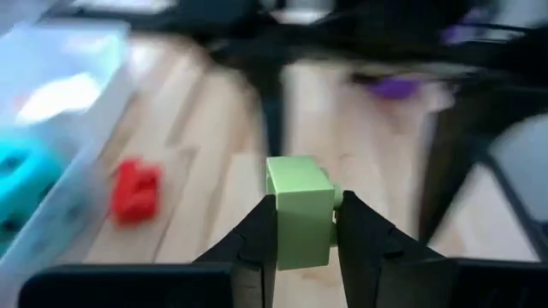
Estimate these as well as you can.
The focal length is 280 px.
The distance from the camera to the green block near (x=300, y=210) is 89 millimeters.
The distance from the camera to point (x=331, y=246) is 96 millimeters.
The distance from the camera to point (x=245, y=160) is 339 millimeters.
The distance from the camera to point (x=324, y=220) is 91 millimeters.
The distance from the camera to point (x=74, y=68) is 393 millimeters.
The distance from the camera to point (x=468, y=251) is 271 millimeters.
